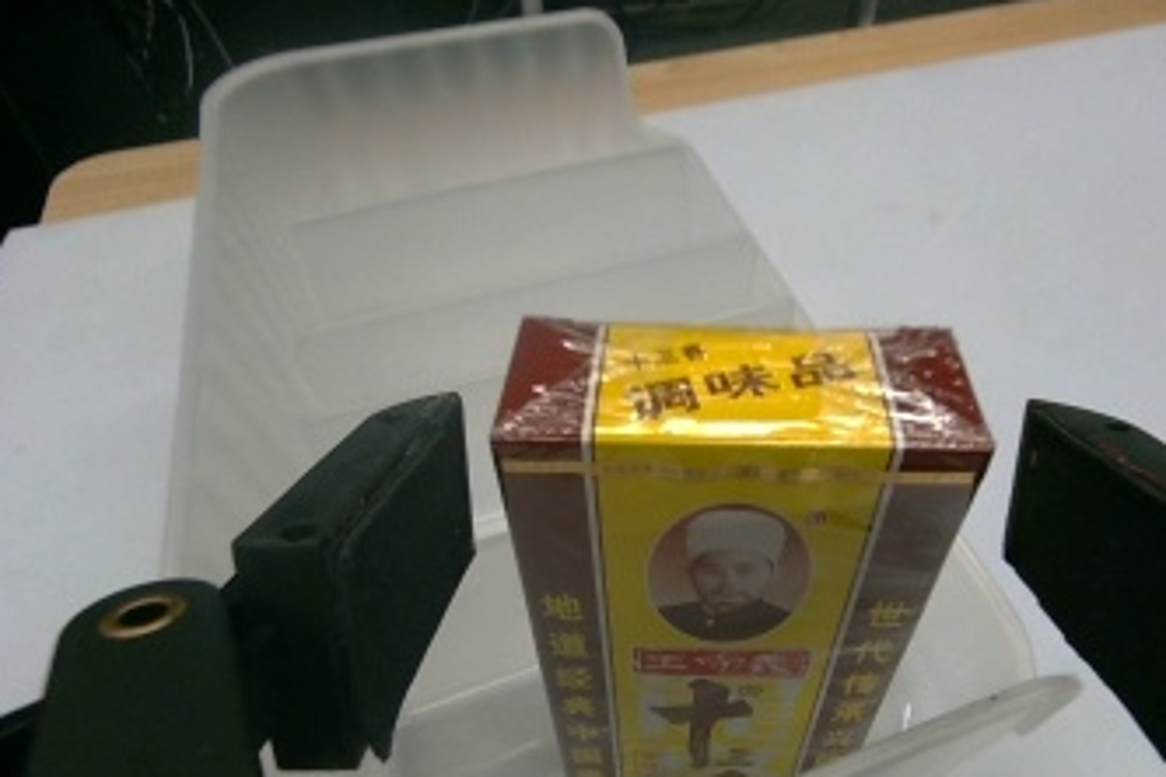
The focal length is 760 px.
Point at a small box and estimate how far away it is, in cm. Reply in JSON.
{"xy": [740, 467], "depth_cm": 9.2}
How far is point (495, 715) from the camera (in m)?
0.19
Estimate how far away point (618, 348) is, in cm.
9.9
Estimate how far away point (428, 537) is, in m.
0.09
